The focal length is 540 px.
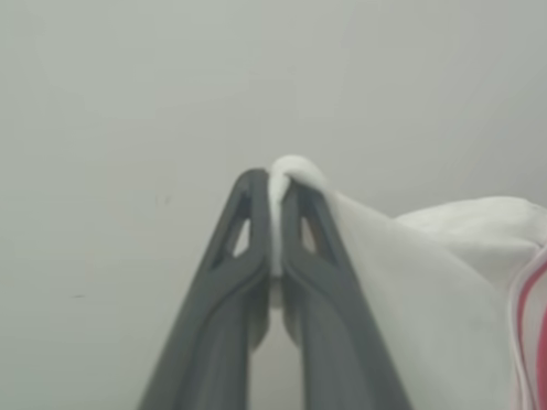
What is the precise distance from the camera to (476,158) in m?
0.659

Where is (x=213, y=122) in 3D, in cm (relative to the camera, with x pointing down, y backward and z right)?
(-9.2, -59.8, -6.5)

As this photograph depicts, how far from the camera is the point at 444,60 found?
0.628m

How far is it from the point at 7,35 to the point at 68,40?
61 millimetres

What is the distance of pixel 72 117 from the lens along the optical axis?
0.573m

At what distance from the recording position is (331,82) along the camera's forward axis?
2.004ft

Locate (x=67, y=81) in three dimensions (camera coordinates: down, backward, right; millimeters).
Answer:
(-131, -565, -215)

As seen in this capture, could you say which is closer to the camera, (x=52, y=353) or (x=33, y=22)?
(x=33, y=22)

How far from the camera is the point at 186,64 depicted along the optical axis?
22.87 inches

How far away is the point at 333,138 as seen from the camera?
62.3 centimetres

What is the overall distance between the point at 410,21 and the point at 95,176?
399 mm

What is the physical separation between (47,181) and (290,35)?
30.6 cm

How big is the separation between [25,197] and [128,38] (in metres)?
0.202

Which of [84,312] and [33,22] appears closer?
[33,22]

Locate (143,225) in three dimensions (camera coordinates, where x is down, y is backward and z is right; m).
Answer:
(0.021, -0.610, -0.141)

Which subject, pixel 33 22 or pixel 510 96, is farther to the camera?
pixel 510 96

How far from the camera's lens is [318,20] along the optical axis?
595 mm

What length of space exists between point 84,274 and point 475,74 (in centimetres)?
51.2

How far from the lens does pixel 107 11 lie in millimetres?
559

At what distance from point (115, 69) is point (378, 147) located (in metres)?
0.310

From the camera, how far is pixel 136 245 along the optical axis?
2.012 ft
